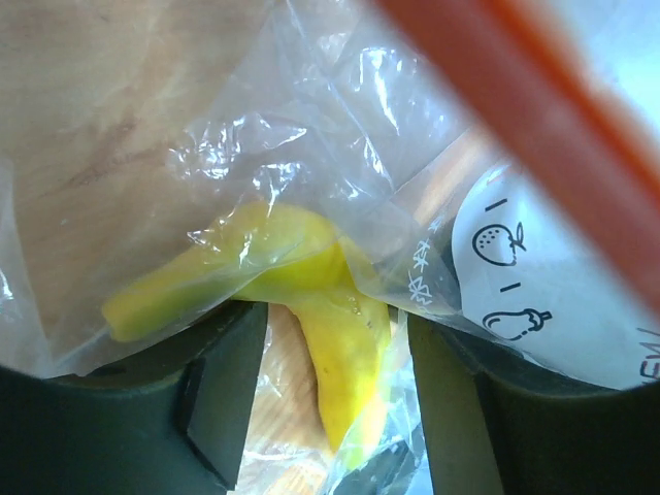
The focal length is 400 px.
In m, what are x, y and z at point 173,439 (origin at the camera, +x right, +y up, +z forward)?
(-0.027, -0.031, 0.067)

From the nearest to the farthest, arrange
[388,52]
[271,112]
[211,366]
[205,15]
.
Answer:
[211,366], [205,15], [271,112], [388,52]

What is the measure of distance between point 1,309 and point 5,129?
3.8cm

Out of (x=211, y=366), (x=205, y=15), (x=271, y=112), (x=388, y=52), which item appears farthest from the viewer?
(x=388, y=52)

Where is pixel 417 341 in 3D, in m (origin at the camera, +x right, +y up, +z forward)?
(0.025, -0.028, 0.123)

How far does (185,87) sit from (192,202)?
0.107 feet

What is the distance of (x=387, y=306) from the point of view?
0.166 m

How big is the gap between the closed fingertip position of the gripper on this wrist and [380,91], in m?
0.092

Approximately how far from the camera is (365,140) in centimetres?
17.1

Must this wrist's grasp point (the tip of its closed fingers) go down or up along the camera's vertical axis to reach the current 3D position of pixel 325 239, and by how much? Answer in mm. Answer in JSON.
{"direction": "up", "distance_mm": 22}

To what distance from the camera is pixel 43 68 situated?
8.5cm

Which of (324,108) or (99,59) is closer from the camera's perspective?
(99,59)

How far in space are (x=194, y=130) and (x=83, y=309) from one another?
0.057 meters

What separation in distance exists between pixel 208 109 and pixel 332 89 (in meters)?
0.056

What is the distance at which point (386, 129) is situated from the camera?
178mm

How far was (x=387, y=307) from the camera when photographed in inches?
6.56

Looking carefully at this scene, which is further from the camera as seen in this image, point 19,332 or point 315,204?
point 315,204

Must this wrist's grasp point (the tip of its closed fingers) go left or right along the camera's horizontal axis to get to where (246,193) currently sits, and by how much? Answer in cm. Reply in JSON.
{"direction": "left", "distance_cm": 2.9}

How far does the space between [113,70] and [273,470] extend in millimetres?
168

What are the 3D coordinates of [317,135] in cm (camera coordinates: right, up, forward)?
(-0.7, 4.4, 15.3)

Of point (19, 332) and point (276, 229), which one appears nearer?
point (19, 332)

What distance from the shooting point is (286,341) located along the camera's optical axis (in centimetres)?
17.0

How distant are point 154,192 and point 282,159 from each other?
1.88 inches

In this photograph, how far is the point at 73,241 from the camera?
96 mm

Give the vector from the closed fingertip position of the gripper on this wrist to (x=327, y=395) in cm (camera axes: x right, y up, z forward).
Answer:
(-0.3, -4.6, 3.1)

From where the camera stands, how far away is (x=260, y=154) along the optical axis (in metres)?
0.137

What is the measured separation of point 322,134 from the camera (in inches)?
6.09
